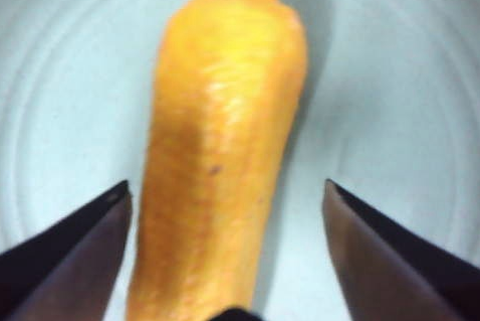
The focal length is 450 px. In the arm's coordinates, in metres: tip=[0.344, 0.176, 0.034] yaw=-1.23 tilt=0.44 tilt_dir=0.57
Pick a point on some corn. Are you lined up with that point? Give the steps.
Corn: pixel (221, 166)
Going straight down, the gripper lands at: (227, 192)
Offset right in the picture ≈ 0.000 m
Offset up in the picture ≈ 0.009 m
Picture right, in the arm's axes = (cos(yaw), sin(yaw)) = (cos(-1.23), sin(-1.23)) = (0.334, -0.942)
Picture up, in the arm's axes = (-sin(yaw), cos(yaw)) = (0.942, 0.334)
Move = offset right * picture right + offset up * picture up = 0.000 * (0.334, -0.942) + 0.009 * (0.942, 0.334) = (0.008, 0.003) m
Goal = tip + move = (0.344, 0.176) + (0.008, 0.003) = (0.352, 0.179) m
Length of the move = sqrt(0.008^2 + 0.003^2) = 0.009 m
Lined up (within 0.02 m)? 0.009 < 0.02, so yes
